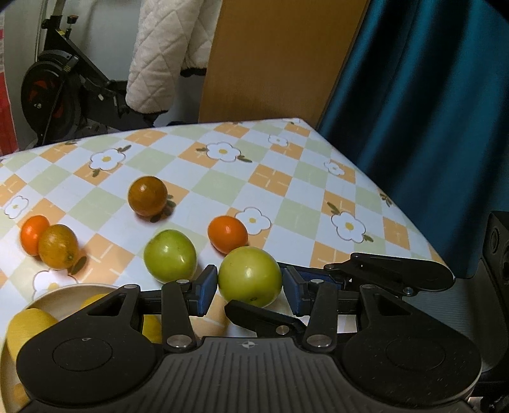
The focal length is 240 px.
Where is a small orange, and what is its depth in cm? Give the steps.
Pixel: (226, 233)
Opposite edges: (210, 240), (243, 225)
Span in pixels = √((243 − 210)² + (240 − 225)²) = 36 px
True span ≈ 3.6 cm
Distance = focal length × true span ÷ span in pixels = 240 × 3.6 ÷ 36 = 24.0 cm
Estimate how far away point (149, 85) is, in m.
0.59
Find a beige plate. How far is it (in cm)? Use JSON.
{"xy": [62, 301], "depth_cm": 14.2}
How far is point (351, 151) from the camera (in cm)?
54.3
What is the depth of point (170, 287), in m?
0.10
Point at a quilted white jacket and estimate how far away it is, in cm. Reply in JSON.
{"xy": [175, 30], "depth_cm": 48.5}
